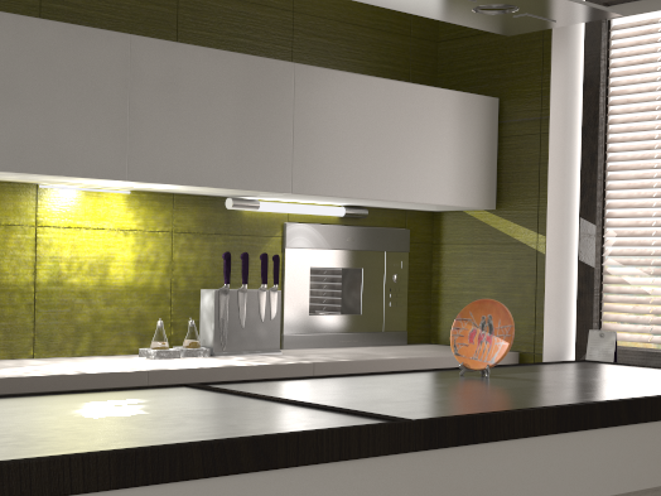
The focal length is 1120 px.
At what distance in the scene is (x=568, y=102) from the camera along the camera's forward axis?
4.36m

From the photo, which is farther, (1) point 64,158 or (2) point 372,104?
(2) point 372,104

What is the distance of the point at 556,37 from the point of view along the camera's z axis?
170 inches

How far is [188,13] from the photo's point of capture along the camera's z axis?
382 cm

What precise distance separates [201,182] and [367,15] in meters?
1.31

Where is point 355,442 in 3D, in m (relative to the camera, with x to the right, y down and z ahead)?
(0.04, 0.32, 1.82)

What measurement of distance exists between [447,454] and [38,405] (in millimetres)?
735

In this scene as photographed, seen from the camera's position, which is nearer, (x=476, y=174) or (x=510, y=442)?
(x=510, y=442)

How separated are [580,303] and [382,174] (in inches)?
37.8

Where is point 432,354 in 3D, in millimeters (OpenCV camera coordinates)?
(367, 387, 4107)

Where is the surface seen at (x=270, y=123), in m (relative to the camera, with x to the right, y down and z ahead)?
(-0.20, -0.40, 3.64)

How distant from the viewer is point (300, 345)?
4.16m

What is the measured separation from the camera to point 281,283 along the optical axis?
412 cm

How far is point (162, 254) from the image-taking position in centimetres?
375

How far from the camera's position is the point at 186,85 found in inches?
134

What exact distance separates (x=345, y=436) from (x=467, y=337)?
110cm

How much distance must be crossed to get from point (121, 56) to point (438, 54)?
1.80 m

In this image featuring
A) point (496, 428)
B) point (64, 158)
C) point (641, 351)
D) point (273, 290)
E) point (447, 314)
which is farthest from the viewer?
point (447, 314)

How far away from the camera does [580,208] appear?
4.36 metres

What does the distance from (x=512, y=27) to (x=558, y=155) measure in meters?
1.60

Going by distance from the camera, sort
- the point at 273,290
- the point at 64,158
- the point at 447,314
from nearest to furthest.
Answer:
1. the point at 64,158
2. the point at 273,290
3. the point at 447,314

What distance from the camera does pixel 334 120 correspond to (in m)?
3.84

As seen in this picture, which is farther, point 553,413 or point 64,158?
point 64,158
